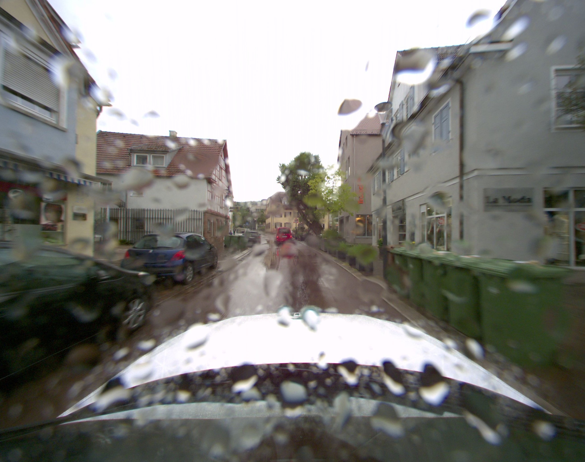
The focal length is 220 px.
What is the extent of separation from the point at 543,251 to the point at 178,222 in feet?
68.0

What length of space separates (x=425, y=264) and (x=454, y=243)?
14.1ft

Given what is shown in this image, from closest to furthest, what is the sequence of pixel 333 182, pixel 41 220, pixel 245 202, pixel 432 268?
pixel 432 268 → pixel 41 220 → pixel 333 182 → pixel 245 202

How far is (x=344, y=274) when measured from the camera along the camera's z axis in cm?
738

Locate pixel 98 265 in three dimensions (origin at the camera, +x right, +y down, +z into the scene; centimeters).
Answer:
(-266, 48, 294)

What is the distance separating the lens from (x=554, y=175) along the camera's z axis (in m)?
5.96

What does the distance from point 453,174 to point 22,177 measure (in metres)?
13.2

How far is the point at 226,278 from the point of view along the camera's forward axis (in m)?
6.95

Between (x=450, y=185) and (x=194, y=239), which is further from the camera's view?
(x=450, y=185)

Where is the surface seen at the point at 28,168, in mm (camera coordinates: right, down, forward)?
(-7224, -1637, 5905)

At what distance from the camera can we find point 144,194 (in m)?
17.8

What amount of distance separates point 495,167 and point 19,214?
45.8ft

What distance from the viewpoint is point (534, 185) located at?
19.7 ft

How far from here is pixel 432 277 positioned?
3.68 meters

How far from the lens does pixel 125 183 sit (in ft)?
57.4

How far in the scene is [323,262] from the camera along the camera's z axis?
10.2 m

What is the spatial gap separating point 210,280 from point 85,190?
5944 millimetres

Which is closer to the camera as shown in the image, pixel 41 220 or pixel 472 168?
pixel 472 168

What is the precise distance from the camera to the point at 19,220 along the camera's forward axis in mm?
6298

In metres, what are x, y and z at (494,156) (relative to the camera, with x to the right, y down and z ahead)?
(5.45, -1.98, 6.03)

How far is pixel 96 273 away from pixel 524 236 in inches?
372

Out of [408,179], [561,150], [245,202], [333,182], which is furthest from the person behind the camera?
[245,202]

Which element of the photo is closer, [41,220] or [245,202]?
[41,220]
